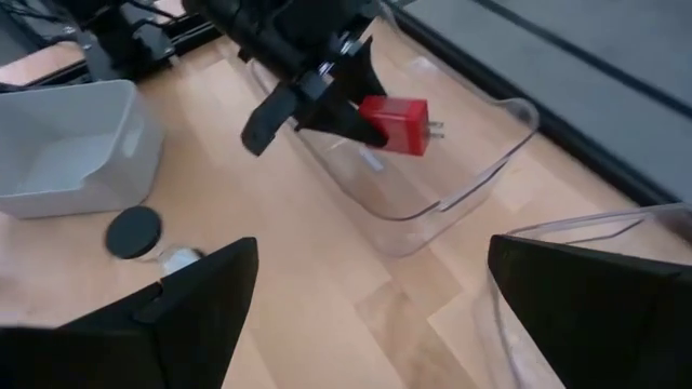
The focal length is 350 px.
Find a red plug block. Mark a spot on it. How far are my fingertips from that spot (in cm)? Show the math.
Where the fingertips would meet: pixel (378, 253), depth ≈ 10.9 cm
Red plug block: pixel (397, 115), depth ≈ 28.7 cm
Forward = object depth − fingertip depth = 28.7 − 10.9 = 17.8 cm
Right of the fingertips ≈ 3.3 cm
Down from the fingertips ≈ -8.3 cm
Total distance = √(forward² + right² + down²) = √(17.8² + 3.3² + (-8.3)²) = 19.9 cm
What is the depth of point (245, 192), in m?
0.410
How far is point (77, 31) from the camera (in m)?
0.598
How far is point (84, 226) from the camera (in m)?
0.411
